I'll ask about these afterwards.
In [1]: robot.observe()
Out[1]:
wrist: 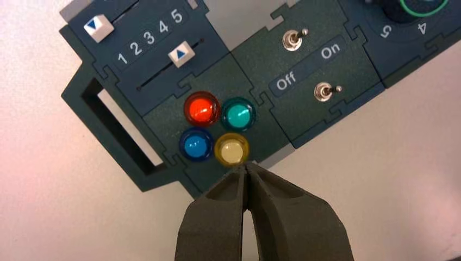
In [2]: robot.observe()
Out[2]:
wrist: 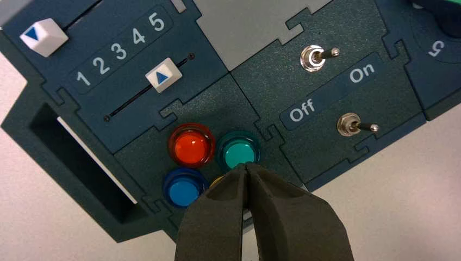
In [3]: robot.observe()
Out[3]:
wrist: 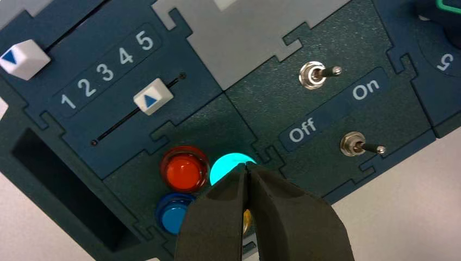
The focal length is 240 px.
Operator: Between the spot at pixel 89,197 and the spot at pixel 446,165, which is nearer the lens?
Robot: the spot at pixel 89,197
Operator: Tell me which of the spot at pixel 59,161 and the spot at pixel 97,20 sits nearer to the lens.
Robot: the spot at pixel 97,20
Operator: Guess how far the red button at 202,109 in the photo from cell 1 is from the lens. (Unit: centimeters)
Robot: 20.3 centimeters
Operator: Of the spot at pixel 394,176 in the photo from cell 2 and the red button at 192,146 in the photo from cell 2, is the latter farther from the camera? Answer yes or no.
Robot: no
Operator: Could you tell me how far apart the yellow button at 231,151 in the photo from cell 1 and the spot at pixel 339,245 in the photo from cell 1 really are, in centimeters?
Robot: 14.7 centimeters
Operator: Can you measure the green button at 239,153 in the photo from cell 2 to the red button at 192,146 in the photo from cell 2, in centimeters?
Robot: 3.1 centimeters
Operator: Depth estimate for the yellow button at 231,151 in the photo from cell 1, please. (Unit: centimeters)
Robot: 21.2 centimeters
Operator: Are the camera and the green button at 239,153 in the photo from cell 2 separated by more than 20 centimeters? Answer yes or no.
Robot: no
